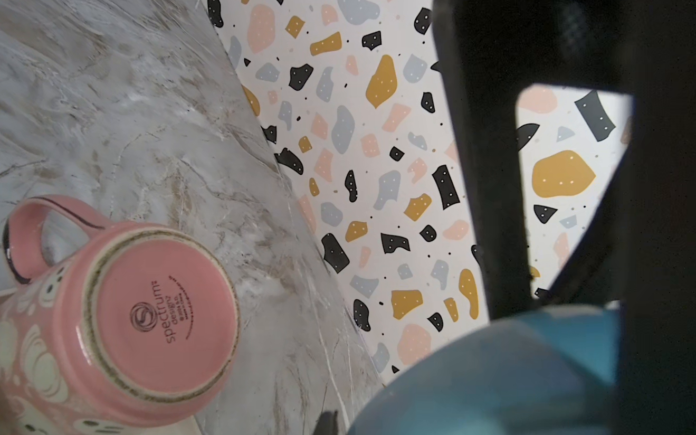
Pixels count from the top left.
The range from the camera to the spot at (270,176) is 50 cm.
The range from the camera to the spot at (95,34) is 35 cm.
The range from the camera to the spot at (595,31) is 6 cm.
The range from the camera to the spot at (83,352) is 13 cm.
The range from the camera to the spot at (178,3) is 49 cm.
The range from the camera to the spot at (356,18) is 49 cm.
